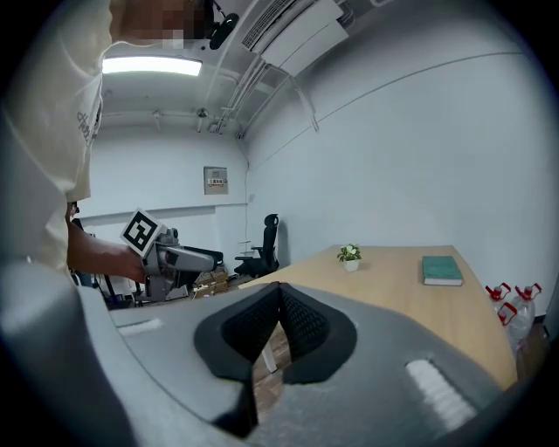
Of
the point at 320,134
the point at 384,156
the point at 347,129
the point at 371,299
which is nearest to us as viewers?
the point at 371,299

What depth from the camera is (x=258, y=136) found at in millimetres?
2195

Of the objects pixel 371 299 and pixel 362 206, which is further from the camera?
pixel 362 206

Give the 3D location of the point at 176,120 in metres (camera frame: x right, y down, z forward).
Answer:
(-1.809, -1.788, 1.659)

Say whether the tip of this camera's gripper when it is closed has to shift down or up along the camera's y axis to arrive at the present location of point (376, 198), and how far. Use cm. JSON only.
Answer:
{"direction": "up", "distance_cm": 23.6}

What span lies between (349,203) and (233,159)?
229.9cm

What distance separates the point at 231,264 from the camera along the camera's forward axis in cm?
237.9

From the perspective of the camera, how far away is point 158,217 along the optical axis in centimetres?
174.2

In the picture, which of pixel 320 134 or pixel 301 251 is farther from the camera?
pixel 301 251

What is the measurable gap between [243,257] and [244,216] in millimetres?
1118

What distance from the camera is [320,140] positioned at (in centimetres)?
127.7

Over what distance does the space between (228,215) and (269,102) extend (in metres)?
2.086

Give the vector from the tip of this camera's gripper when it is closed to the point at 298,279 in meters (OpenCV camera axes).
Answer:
(0.105, 0.250, 0.538)

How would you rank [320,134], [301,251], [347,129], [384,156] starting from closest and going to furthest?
[384,156]
[347,129]
[320,134]
[301,251]

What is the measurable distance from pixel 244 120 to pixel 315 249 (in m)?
2.603

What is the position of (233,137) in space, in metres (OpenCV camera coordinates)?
(-0.951, -1.748, 2.439)

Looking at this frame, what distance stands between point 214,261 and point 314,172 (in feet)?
4.681

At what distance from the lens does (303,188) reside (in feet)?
5.080

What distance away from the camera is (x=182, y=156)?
1898 mm

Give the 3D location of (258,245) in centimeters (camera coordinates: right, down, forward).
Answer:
(-40.3, 47.9, 250.4)

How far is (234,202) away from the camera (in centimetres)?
244.2

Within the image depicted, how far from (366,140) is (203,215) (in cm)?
251.8

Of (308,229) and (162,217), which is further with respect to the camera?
(162,217)

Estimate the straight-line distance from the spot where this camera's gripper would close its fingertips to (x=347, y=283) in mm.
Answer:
563

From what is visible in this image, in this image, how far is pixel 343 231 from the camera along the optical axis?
47.78 inches

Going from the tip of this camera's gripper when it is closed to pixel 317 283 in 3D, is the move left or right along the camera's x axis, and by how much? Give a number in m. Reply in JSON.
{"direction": "right", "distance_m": 0.187}

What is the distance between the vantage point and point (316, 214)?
1449 mm
